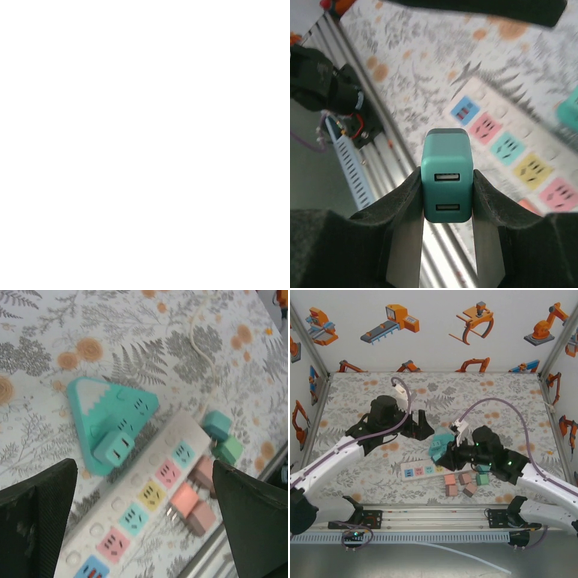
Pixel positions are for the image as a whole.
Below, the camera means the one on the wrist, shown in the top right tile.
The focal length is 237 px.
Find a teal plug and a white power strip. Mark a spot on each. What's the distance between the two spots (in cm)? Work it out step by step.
Teal plug: pixel (446, 176), depth ≈ 11.8 cm
White power strip: pixel (522, 159), depth ≈ 29.3 cm
Difference across the image ≈ 9.1 cm
Depth difference = 29.3 − 11.8 = 17.5 cm
Distance = √(difference across the image² + depth difference²) = √(9.1² + 17.5²) = 19.7 cm
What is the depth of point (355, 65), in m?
0.517
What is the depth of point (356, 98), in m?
0.451
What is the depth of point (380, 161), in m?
0.429
